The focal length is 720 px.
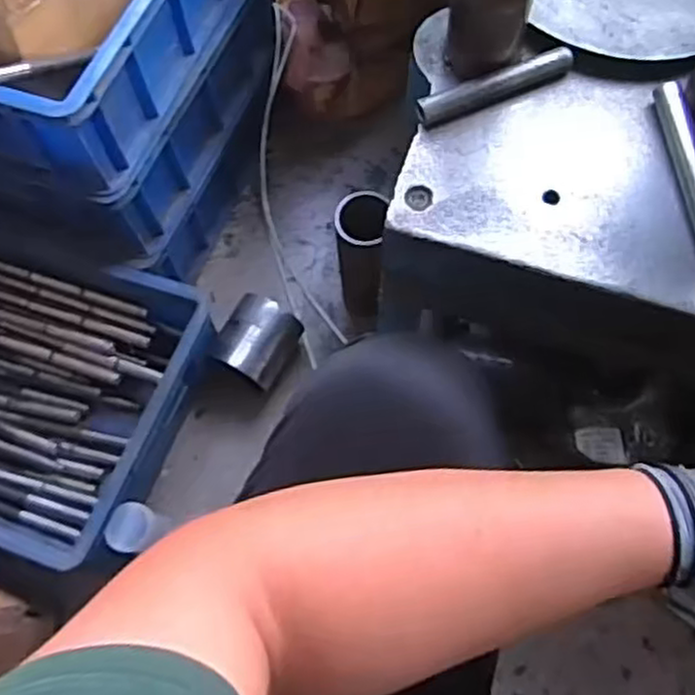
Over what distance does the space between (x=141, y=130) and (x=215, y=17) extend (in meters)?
0.182

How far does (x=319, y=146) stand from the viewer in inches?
43.83

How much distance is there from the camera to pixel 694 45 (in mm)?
547

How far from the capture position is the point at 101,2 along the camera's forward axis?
685 millimetres

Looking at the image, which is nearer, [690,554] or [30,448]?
[690,554]

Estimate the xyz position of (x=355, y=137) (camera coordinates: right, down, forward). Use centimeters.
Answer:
(1.4, -34.5, 112.6)

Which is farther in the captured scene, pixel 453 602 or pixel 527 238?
pixel 527 238

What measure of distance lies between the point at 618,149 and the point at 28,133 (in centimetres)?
53.1

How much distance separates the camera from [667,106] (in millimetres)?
535

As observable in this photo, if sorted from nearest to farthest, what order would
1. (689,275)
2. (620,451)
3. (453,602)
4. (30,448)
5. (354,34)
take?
(453,602) → (689,275) → (620,451) → (30,448) → (354,34)

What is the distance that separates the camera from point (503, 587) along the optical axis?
0.379m

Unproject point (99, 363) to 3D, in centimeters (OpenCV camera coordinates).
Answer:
(-29.1, 0.6, 91.8)

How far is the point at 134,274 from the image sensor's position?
0.861 meters

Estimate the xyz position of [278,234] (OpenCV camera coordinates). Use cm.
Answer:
(-9.6, -17.1, 104.3)

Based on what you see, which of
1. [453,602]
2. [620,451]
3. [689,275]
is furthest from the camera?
[620,451]

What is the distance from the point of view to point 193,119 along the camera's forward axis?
0.823m

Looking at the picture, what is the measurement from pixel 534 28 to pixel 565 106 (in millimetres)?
76

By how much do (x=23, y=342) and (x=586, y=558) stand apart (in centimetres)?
75.8

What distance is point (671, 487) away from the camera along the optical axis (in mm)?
394

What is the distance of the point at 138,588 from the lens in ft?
1.134

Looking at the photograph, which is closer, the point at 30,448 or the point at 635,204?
the point at 635,204

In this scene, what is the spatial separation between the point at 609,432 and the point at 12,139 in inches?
27.45

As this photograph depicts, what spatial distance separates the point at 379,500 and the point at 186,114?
0.575 m
